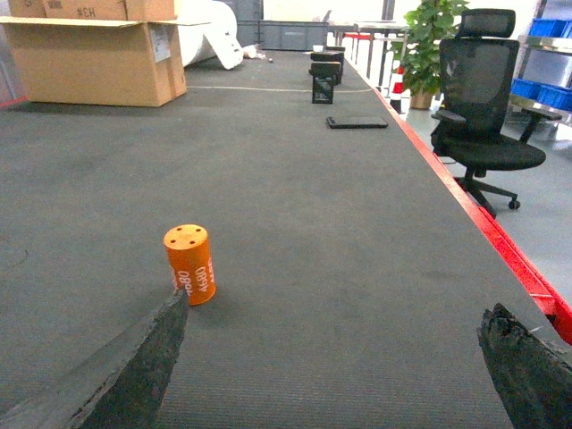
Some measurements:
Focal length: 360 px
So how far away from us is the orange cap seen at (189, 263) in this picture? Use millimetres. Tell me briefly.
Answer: About 370 mm.
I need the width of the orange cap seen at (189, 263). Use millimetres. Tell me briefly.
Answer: Looks like 40 mm.
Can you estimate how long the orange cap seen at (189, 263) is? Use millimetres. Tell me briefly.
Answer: Approximately 91 mm.
